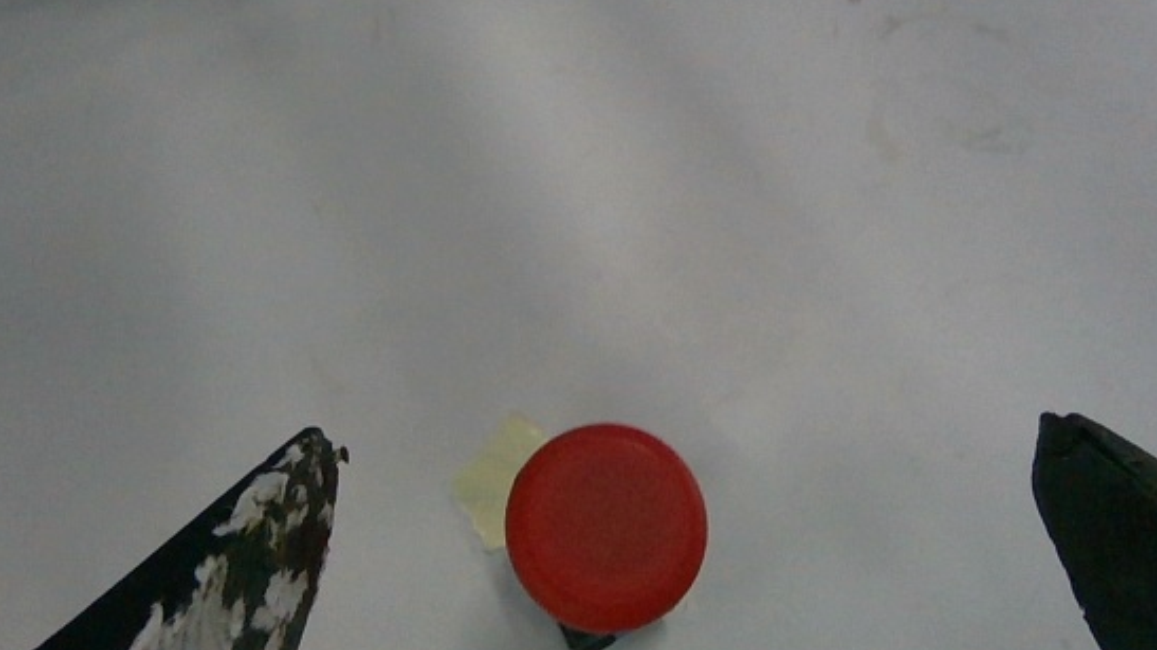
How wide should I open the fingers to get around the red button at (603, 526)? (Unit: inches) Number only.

1.5

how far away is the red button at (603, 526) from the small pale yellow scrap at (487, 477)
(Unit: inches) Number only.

3.2

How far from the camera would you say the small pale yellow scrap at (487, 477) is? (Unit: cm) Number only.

23.1

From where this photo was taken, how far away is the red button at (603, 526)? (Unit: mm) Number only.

157

